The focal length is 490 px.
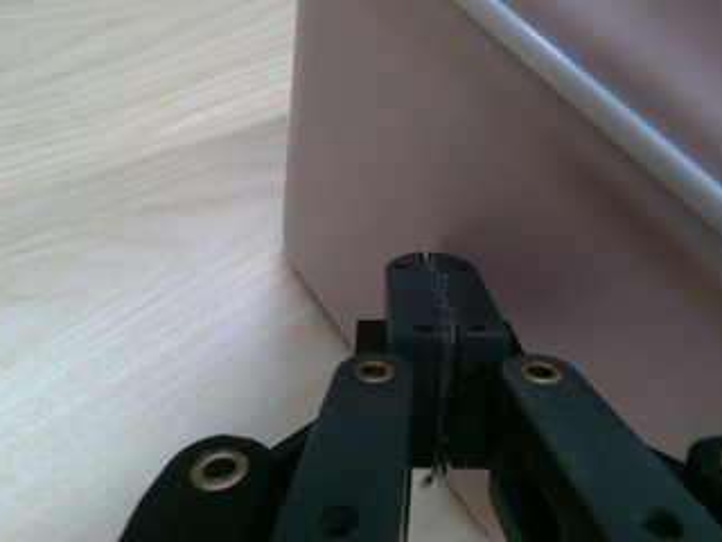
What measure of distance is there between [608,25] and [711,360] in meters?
0.049

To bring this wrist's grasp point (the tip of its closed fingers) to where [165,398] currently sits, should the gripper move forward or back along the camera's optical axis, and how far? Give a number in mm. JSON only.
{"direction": "forward", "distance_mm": 43}

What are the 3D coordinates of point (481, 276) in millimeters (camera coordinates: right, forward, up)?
(24, 97, -1)

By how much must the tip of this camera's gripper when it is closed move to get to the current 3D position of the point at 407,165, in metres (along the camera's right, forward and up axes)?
(-0.005, -0.008, 0.030)

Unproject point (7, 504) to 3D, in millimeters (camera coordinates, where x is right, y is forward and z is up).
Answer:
(-94, 134, -62)

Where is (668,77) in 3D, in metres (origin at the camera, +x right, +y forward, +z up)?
(0.042, 0.064, 0.026)

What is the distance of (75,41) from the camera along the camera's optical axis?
0.236 metres

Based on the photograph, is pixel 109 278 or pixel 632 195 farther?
pixel 109 278

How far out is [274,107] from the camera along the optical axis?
0.237 m

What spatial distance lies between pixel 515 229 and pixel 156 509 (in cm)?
6.8

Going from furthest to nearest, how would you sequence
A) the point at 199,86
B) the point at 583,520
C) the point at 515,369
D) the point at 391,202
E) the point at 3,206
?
the point at 199,86 > the point at 3,206 > the point at 391,202 > the point at 515,369 > the point at 583,520

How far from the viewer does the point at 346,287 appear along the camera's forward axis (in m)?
0.165

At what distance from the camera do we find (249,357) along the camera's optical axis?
168 mm

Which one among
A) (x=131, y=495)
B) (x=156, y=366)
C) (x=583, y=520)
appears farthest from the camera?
(x=156, y=366)

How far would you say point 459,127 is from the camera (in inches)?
3.48

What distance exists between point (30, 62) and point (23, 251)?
104mm

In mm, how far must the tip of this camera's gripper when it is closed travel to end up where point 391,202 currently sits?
26

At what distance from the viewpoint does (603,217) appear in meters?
0.072

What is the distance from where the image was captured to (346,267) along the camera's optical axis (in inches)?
6.36

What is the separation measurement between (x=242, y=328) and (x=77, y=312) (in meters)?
0.053

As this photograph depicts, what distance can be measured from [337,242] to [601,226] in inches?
3.89

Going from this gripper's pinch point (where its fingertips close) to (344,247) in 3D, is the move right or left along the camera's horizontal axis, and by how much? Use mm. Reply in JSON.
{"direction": "left", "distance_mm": 21}

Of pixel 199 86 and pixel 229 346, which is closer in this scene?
pixel 229 346

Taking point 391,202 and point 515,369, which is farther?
point 391,202

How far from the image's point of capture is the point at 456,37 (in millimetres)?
82

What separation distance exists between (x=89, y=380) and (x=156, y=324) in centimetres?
2.6

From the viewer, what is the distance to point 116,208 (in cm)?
19.1
